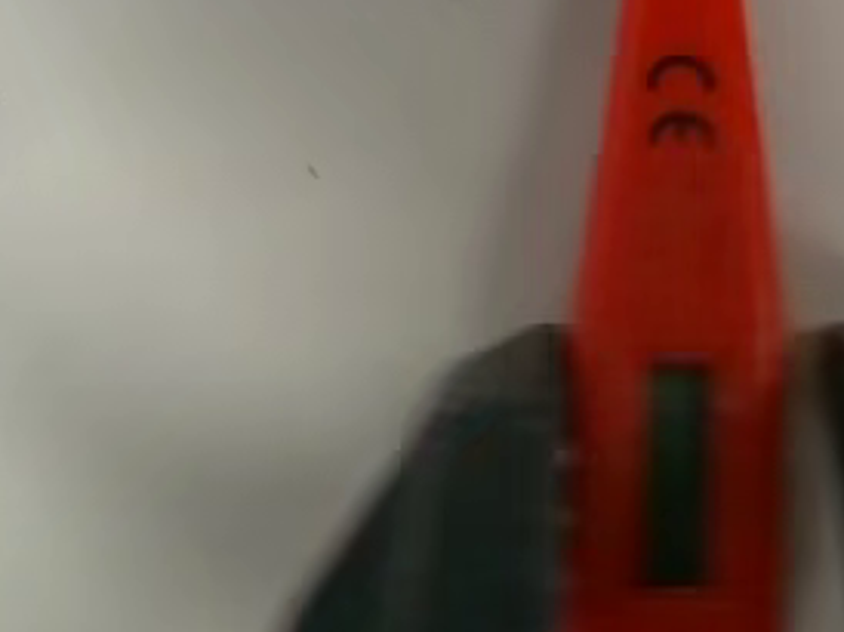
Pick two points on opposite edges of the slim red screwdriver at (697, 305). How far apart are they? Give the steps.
Physical size ≈ 1.6 cm
Opposite edges: (577, 301), (783, 309)
Apparent size = √((783 − 577)² + (309 − 301)²) = 206 px
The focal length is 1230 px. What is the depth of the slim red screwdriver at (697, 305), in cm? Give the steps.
Distance from the camera = focal length × physical size / apparent size = 1230 × 1.6 / 206 = 9.6 cm
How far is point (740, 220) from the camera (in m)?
0.09
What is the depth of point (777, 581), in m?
0.09
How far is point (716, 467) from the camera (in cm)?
9.0
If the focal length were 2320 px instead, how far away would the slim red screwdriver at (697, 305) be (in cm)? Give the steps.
Distance from the camera = focal length × physical size / apparent size = 2320 × 1.6 / 206 = 18.0 cm
